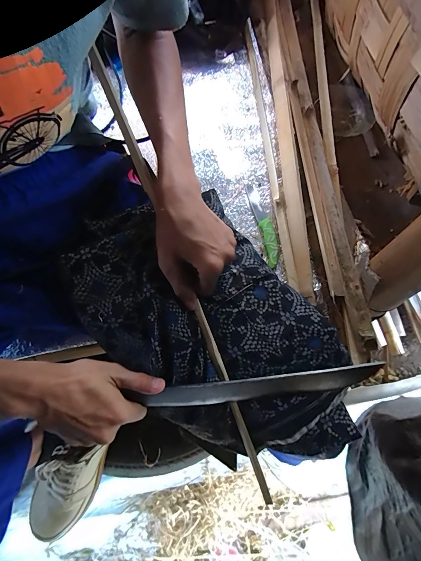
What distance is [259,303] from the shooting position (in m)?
0.341

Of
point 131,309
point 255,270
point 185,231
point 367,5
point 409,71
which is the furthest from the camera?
point 367,5

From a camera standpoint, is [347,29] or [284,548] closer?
[347,29]

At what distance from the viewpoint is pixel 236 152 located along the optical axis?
58.1 cm

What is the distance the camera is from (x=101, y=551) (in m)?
0.794

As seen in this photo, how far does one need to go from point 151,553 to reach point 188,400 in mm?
756

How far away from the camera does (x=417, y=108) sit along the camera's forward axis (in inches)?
16.76

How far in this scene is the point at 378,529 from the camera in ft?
1.618

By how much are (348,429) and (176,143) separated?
375 mm

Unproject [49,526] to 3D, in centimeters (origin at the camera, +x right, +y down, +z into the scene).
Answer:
(-26.1, 39.9, 47.1)

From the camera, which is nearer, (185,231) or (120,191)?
(185,231)

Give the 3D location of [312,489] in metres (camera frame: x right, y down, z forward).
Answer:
(0.296, 0.610, 0.846)

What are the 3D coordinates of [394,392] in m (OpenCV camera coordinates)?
(0.494, 0.301, 0.781)

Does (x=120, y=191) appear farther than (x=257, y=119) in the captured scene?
No

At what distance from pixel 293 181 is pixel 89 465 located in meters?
0.591

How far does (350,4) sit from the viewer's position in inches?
21.40

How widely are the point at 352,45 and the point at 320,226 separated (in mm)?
380

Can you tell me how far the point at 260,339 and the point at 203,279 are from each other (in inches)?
3.85

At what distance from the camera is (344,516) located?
0.837 m

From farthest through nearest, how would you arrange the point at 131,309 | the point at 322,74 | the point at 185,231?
the point at 322,74
the point at 131,309
the point at 185,231

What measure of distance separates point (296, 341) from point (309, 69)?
64.8cm

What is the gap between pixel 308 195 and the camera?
0.521m

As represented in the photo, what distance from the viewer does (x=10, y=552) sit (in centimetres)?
79.3
